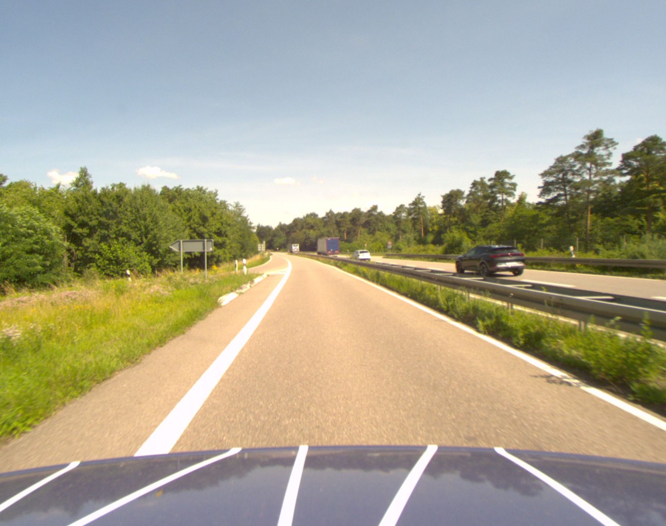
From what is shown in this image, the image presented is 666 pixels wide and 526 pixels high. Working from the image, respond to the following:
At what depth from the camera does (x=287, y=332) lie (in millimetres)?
8036

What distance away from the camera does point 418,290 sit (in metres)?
12.3

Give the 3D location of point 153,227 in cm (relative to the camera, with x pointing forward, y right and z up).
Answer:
(3395, -1675, 323)

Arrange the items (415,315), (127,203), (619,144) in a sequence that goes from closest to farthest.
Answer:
(415,315) < (127,203) < (619,144)

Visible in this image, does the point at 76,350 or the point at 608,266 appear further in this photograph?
the point at 608,266

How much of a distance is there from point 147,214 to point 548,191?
66.1 metres

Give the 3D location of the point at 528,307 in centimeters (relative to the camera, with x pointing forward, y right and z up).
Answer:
(646, 311, -72)

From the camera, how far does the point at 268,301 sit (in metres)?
12.9

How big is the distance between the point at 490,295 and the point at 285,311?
18.0 feet

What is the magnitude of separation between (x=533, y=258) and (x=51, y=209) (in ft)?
127

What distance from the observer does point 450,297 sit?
32.2ft

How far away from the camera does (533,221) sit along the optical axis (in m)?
69.4

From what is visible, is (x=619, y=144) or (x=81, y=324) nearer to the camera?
(x=81, y=324)

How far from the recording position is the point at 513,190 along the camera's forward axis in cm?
8043

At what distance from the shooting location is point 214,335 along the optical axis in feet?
25.7

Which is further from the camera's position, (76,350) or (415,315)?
(415,315)

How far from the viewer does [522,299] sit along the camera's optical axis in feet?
21.0

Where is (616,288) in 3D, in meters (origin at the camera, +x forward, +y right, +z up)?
(13.45, 9.29, -0.85)

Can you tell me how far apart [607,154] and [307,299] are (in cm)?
6879

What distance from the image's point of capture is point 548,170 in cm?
6925

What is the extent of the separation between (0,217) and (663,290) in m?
31.4

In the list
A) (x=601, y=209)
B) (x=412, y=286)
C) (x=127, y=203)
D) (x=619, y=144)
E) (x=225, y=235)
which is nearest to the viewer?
(x=412, y=286)

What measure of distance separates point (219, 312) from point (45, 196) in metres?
37.6
